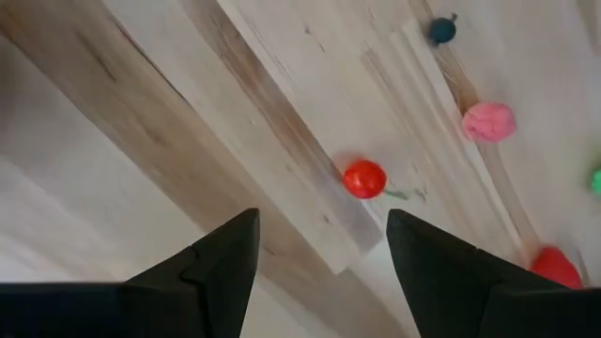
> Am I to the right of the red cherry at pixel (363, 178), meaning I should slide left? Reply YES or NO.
NO
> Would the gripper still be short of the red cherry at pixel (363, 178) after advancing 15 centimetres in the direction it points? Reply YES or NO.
NO
